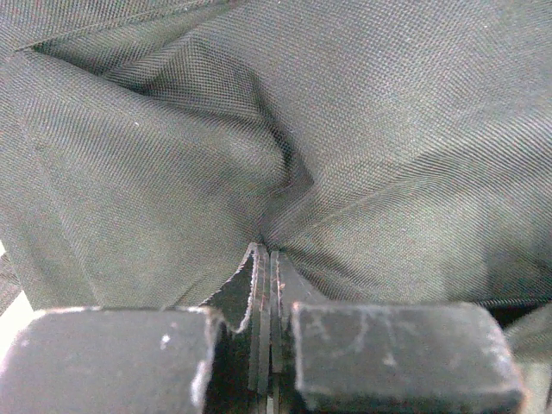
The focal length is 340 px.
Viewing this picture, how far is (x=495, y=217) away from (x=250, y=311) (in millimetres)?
114

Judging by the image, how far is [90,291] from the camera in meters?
0.170

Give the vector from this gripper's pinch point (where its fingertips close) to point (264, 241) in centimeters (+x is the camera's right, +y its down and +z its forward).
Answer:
(-0.2, -0.4, 0.0)

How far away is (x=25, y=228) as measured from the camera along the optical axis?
6.26 inches

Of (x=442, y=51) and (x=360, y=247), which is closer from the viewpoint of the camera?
(x=442, y=51)

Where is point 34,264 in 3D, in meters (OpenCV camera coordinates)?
(-0.120, 0.027, 0.165)

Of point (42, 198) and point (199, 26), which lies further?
point (42, 198)

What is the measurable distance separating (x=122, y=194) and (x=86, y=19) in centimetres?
6.8

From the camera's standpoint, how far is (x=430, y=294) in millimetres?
150

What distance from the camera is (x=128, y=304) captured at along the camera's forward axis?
16.9cm

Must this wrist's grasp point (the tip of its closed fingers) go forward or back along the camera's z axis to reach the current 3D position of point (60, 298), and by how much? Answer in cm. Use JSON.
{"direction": "forward", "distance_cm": 2.3}

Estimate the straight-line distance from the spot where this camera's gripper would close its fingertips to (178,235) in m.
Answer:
0.044

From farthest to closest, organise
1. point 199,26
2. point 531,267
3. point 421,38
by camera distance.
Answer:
point 531,267, point 199,26, point 421,38

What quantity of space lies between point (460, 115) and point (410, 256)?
5.9cm

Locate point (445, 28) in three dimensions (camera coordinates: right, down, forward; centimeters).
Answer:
(5.3, -5.7, 10.5)

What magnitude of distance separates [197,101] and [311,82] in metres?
0.050

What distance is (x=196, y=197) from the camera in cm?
15.1

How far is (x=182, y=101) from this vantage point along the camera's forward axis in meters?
0.140

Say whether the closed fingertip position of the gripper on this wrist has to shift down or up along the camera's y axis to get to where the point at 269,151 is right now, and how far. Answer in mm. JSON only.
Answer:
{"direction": "up", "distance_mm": 42}

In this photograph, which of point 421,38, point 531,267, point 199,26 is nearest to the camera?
point 421,38

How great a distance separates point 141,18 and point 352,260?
0.126 meters

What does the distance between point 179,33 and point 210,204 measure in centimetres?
7.0

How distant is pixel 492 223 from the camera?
138mm

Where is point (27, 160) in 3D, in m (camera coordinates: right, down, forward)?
(-0.108, -0.021, 0.145)

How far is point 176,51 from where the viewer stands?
0.131m

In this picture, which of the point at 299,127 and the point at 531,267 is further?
the point at 531,267

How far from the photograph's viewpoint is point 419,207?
134mm
